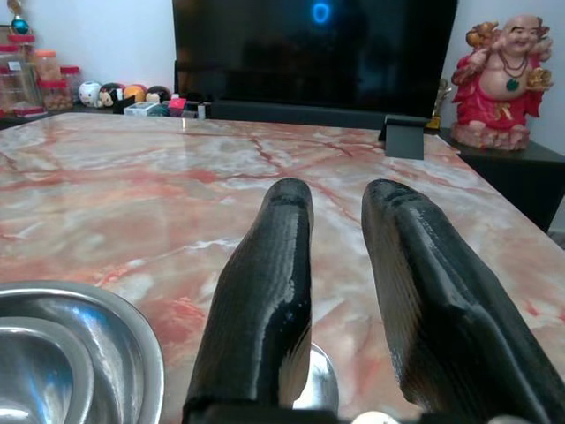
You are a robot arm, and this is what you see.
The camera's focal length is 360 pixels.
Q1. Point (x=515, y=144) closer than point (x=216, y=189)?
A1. No.

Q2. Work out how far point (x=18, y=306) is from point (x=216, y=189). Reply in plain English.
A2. The actual distance between point (x=18, y=306) and point (x=216, y=189) is close to 0.287 meters.

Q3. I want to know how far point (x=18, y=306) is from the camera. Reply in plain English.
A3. Along the camera's viewing axis, point (x=18, y=306) is 0.189 meters out.

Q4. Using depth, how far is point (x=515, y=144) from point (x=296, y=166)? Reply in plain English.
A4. Taking depth into account, point (x=515, y=144) and point (x=296, y=166) are 1.171 meters apart.

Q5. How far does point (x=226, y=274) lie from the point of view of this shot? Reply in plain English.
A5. Looking through the camera, point (x=226, y=274) is about 0.069 meters away.

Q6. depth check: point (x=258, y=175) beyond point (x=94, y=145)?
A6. No.

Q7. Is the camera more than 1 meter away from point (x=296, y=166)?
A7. No.

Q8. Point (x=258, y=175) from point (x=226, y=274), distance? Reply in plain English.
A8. The straight-line distance between point (x=258, y=175) and point (x=226, y=274) is 0.448 meters.

